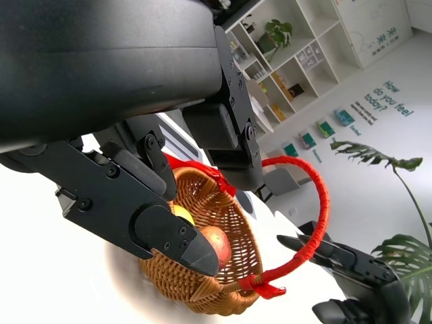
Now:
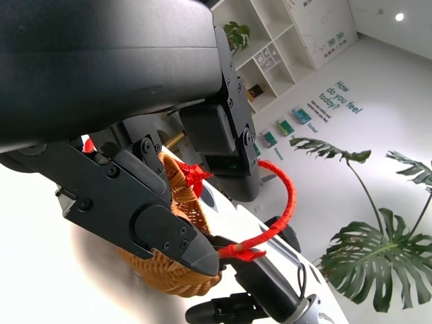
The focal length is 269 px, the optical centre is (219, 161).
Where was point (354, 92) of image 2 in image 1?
[403, 93]
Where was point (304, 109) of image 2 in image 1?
[346, 110]
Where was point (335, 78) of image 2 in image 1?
[383, 78]
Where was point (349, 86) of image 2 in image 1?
[399, 86]
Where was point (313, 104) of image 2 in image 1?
[357, 106]
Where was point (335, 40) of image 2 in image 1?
[385, 37]
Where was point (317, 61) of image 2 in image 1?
[364, 59]
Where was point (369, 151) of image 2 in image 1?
[420, 159]
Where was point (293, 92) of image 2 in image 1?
[335, 92]
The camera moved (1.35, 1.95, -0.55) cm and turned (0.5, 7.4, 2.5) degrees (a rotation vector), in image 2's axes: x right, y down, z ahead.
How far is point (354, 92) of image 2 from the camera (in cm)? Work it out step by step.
Match in image 1: (403, 93)
Lens distortion: small
With the camera's turn undone = (403, 93) rotated by (-0.5, -7.4, -2.5) degrees = (353, 94)
Disparity in y = 94 - 92 = 2 px, too small to triangulate
Depth by eye: about 299.7 cm
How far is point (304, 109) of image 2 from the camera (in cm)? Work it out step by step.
Match in image 1: (346, 110)
Lens distortion: small
With the camera's turn undone = (346, 110) rotated by (-0.5, -7.4, -2.5) degrees = (303, 110)
Disparity in x = 303 - 304 = -1 px, too small to triangulate
Depth by eye: about 326.8 cm
